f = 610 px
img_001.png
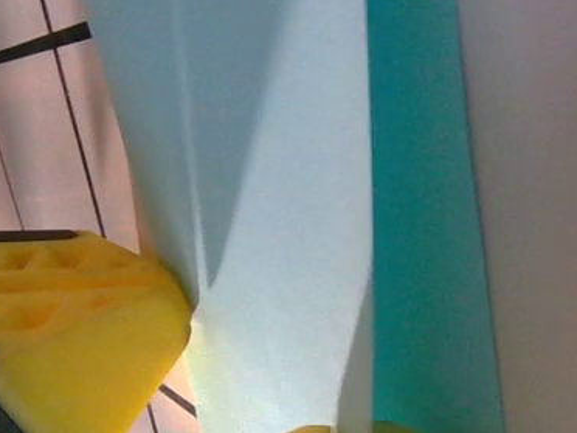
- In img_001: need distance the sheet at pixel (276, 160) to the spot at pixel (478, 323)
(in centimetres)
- 4.0 cm
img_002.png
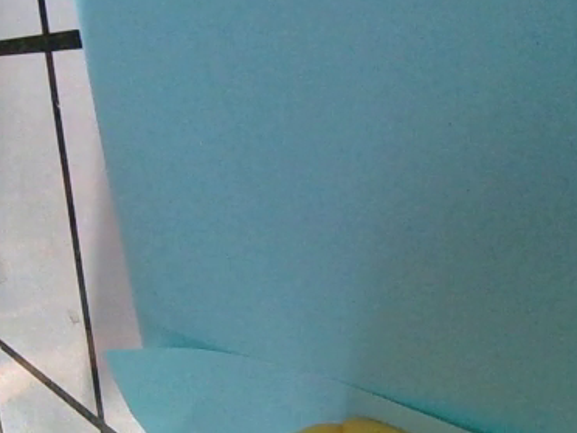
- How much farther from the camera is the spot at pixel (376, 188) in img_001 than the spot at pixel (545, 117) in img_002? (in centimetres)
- 2.1 cm
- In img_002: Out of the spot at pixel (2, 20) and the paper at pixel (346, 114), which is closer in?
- The paper at pixel (346, 114)
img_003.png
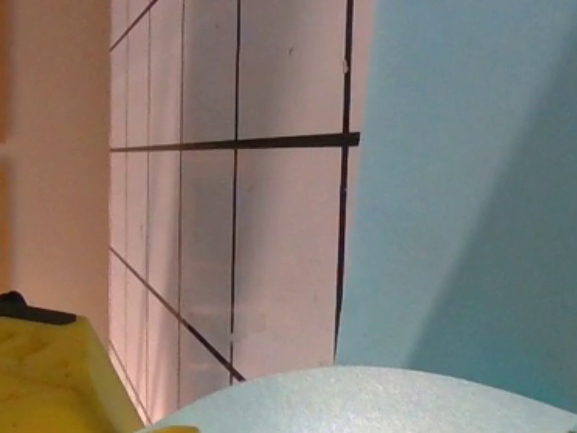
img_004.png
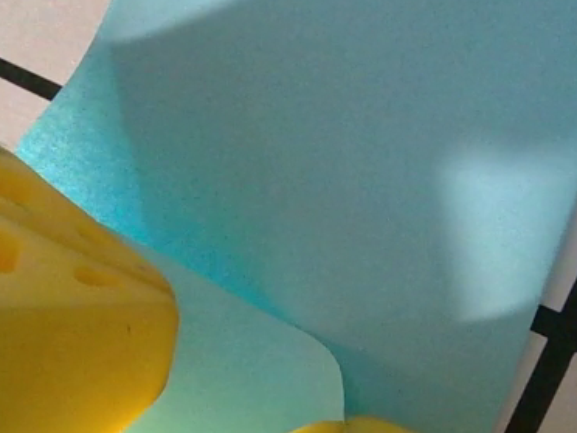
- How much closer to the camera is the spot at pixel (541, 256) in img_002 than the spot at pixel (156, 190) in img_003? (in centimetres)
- 36.5 cm
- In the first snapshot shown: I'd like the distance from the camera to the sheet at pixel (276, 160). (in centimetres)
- 9.7 cm
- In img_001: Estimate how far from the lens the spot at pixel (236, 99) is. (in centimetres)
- 10.1 cm
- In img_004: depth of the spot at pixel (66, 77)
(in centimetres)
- 13.1 cm
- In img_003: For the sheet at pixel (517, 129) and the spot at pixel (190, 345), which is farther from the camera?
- The spot at pixel (190, 345)
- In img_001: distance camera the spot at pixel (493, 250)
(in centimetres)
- 7.1 cm
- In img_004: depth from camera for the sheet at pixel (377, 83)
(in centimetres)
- 10.0 cm
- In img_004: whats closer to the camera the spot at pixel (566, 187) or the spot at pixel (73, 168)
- The spot at pixel (566, 187)
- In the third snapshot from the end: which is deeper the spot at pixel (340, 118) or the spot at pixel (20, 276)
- The spot at pixel (20, 276)
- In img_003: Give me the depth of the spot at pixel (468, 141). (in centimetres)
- 12.6 cm
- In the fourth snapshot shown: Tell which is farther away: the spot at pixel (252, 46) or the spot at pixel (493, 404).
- The spot at pixel (252, 46)
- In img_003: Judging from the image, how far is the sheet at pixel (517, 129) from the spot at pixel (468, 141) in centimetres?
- 1.4 cm
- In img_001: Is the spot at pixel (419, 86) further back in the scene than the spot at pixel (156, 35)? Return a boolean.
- False
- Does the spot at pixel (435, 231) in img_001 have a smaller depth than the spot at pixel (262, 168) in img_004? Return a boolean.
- True
